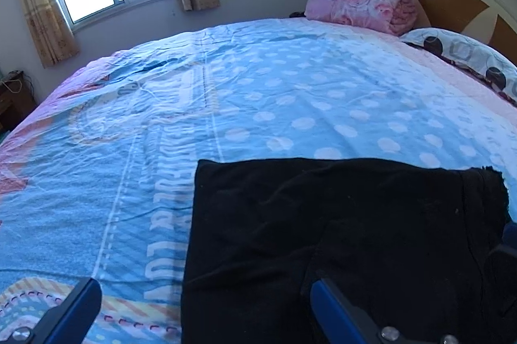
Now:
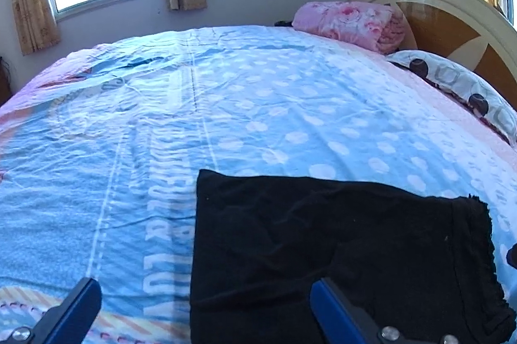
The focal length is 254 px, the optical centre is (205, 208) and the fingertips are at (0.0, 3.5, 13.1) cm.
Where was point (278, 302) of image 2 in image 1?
[261, 281]
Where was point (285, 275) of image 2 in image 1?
[269, 254]
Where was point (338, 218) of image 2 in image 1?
[330, 196]
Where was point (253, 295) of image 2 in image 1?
[237, 274]
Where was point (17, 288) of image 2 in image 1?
[35, 279]
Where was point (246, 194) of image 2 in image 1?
[237, 178]
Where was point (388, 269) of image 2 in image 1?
[388, 249]
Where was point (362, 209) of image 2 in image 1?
[358, 186]
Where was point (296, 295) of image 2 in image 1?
[280, 275]
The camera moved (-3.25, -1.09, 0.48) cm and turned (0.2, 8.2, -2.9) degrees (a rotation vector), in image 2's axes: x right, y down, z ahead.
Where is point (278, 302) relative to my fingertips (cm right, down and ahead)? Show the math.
Match in image 1: (261, 281)
Lens distortion: small
Corrected for the turn = (261, 281) rotated by (-0.2, -8.2, 2.9) degrees = (220, 282)
Shift in x = 220 - 278 = -58 px
Pixels from centre = 220 - 205 = 15 px
Depth = (focal length * move right - pixels from centre * move ahead) / shift = (254 * (-3.25) - 15 * 0.48) / (-58) = (-825.5 - 7.2) / (-58) = -832.7 / (-58) = 14.4 cm
Right of the camera ≈ 4.5 cm
Down from the camera ≈ 5.8 cm
From the fingertips = (right, down, depth) - fingertips = (4.5, 5.8, 14.4) - (0.0, 3.5, 13.1) = (4.5, 2.3, 1.3) cm
Between the fingers? no
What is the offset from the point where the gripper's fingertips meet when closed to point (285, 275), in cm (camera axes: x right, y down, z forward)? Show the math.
Match in image 1: (269, 254)
Lens distortion: small
Corrected for the turn = (269, 254) rotated by (-0.2, -8.2, 2.9) degrees = (229, 256)
Shift in x = 229 - 285 = -56 px
Pixels from centre = 229 - 205 = 24 px
Depth = (focal length * move right - pixels from centre * move ahead) / shift = (254 * (-3.25) - 24 * 0.48) / (-56) = (-825.5 - 11.52) / (-56) = -837.02 / (-56) = 14.9 cm
Right of the camera ≈ 5.1 cm
Down from the camera ≈ 4.2 cm
From the fingertips = (right, down, depth) - fingertips = (5.1, 4.2, 14.9) - (0.0, 3.5, 13.1) = (5.1, 0.7, 1.8) cm
Between the fingers? no
